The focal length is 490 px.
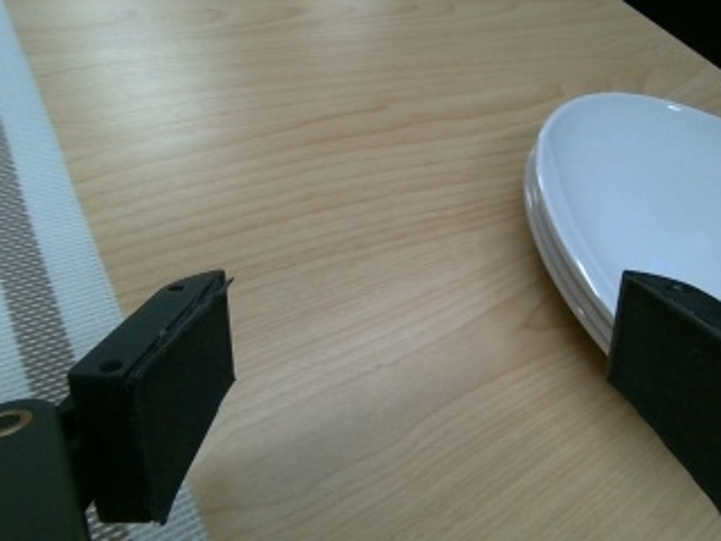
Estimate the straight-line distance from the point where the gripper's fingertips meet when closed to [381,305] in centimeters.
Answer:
5.7

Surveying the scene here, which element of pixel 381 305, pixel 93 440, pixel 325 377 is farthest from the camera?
pixel 381 305

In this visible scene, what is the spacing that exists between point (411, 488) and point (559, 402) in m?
0.062

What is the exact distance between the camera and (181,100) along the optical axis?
8.27 inches

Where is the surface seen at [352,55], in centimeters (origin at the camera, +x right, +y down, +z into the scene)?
(-0.4, -11.8, 26.7)

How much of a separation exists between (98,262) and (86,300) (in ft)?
0.047

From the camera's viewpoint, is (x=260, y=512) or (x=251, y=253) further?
(x=251, y=253)

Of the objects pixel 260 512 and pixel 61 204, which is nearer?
pixel 260 512

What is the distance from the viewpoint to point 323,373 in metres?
0.149

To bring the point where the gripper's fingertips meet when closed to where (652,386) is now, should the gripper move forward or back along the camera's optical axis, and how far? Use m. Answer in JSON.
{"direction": "back", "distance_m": 0.031}

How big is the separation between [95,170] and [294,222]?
2.83 inches

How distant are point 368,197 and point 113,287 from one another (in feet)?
0.325

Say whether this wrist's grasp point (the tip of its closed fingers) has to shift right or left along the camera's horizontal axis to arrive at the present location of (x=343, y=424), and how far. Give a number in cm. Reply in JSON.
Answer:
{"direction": "left", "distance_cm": 1.9}

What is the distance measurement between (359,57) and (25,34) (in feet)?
0.502

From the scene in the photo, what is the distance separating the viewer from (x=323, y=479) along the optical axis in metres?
0.130

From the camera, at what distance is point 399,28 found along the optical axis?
0.301 meters

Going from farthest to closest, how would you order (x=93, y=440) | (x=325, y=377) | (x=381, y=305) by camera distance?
(x=381, y=305)
(x=325, y=377)
(x=93, y=440)

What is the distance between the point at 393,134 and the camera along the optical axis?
0.757ft

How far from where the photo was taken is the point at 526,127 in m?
0.263

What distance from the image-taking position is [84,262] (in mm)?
152

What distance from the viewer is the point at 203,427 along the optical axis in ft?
0.277

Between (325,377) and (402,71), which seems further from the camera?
(402,71)

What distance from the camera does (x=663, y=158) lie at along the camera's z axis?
245 millimetres

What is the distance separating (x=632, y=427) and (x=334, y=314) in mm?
108

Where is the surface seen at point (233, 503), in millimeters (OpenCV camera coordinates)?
(-31, 58, 121)

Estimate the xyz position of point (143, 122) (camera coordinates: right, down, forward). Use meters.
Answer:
(-0.086, -0.058, 0.196)

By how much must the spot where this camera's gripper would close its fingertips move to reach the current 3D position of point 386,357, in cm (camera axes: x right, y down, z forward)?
(-0.5, 2.0, 4.4)
